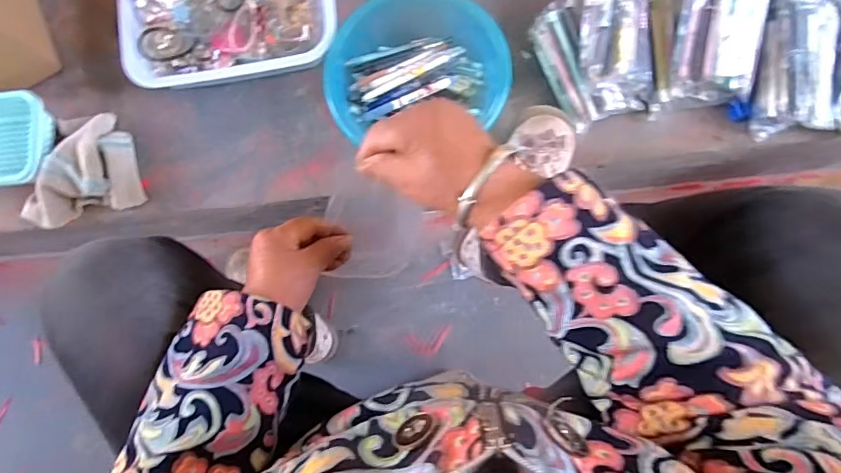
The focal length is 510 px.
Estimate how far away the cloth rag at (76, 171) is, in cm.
70.8
